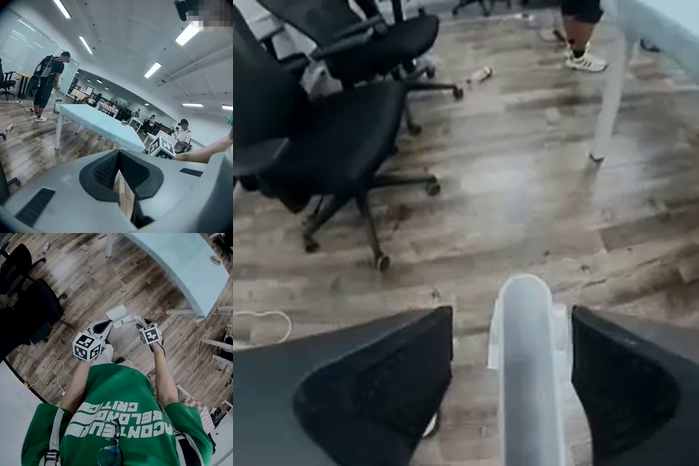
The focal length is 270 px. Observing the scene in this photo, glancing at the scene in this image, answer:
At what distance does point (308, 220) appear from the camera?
4.160ft

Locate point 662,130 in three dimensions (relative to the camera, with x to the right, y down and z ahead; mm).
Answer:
(1043, -519, 1113)

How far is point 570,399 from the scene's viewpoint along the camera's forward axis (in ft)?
2.439

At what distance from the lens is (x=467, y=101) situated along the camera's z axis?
1469mm

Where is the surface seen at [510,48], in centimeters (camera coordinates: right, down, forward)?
(30.8, -141.5, 173.4)

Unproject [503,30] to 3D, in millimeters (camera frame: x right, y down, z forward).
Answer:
(279, -1766, 1919)

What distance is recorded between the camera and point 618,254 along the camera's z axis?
906 mm

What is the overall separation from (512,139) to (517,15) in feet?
6.172

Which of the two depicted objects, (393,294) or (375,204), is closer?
(393,294)

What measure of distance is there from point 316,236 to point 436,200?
584 mm

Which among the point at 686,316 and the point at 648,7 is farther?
the point at 686,316

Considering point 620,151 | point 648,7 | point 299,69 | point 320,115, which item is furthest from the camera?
point 299,69

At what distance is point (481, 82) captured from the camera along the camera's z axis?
5.093 feet

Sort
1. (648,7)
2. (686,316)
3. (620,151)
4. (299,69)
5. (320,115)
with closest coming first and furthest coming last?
(648,7) < (686,316) < (320,115) < (620,151) < (299,69)

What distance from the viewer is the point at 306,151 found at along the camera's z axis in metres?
0.807

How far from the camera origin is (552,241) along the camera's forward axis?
0.987m

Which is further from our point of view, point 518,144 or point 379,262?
point 518,144

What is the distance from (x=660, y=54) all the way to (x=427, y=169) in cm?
201.3

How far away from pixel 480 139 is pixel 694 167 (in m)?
1.097

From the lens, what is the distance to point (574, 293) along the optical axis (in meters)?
0.887

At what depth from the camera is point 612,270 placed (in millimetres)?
888

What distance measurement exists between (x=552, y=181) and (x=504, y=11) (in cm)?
231.4

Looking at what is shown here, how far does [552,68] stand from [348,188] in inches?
60.78
